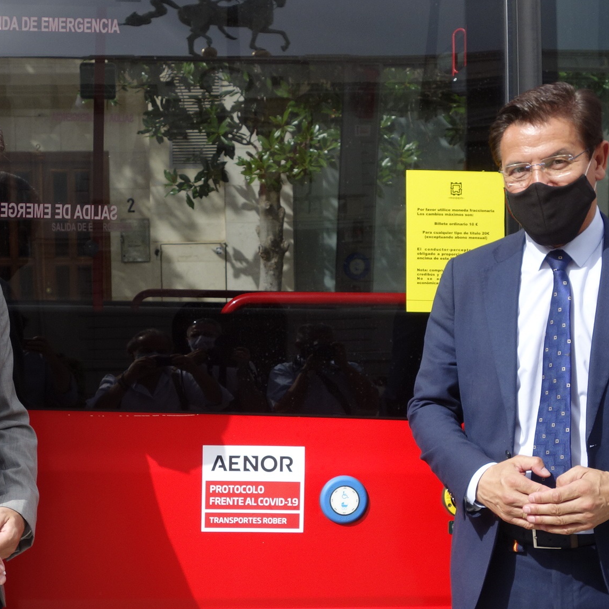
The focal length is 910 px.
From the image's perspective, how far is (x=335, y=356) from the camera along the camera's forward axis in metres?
2.38

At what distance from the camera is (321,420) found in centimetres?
236

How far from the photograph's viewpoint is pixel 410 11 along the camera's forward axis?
7.96 feet

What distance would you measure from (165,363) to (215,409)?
173mm

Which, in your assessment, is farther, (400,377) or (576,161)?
(400,377)

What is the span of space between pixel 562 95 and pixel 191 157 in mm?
893

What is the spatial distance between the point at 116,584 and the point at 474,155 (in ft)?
4.73

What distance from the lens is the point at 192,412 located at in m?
2.33

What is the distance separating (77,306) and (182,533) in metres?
0.64

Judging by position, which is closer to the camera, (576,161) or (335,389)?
(576,161)

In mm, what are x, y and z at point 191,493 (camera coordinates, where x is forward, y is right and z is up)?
(2306, -290, -485)

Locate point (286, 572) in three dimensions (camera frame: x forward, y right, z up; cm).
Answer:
(233, -5, -69)

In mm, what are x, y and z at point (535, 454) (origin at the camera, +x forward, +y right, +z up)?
(1963, 490, -321)

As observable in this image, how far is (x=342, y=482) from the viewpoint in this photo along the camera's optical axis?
7.69ft

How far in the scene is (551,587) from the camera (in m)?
1.91

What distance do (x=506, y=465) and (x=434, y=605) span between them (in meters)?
0.71

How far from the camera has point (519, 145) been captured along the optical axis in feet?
6.63

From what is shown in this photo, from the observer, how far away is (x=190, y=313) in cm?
231

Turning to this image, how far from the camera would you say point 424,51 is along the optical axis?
2.43m

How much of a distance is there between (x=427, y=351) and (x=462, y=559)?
0.48 metres
